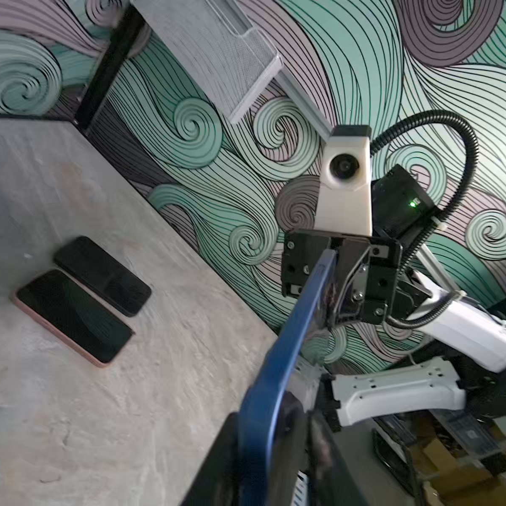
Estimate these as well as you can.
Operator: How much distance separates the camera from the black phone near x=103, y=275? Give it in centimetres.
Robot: 46.8 cm
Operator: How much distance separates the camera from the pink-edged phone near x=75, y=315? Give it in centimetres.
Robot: 39.9 cm
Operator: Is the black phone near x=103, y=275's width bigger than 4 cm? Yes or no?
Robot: Yes
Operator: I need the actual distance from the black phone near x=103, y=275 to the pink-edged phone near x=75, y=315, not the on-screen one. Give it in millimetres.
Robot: 84 mm
